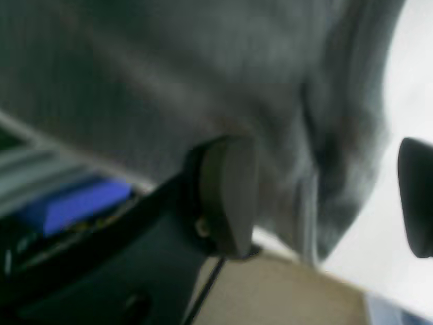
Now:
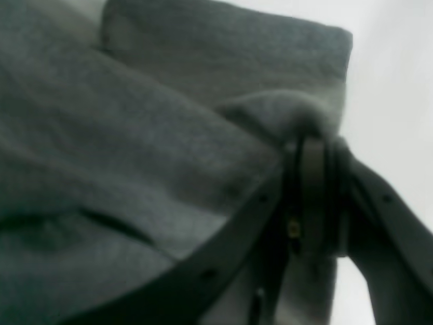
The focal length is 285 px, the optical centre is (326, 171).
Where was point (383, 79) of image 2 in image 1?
out of view
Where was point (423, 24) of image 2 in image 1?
out of view
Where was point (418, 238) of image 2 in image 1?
on the gripper
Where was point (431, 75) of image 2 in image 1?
out of view
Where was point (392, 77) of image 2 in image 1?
out of view
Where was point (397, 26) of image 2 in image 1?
out of view
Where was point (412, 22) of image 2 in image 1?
out of view
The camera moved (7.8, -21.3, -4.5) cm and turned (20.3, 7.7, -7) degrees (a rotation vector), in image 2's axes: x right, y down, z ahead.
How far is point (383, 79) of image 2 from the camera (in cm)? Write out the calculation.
In image 1: out of view, so can't triangulate
Depth by eye: about 23.5 cm
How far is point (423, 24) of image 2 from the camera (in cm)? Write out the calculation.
In image 1: out of view, so can't triangulate
Depth by eye: about 23.8 cm
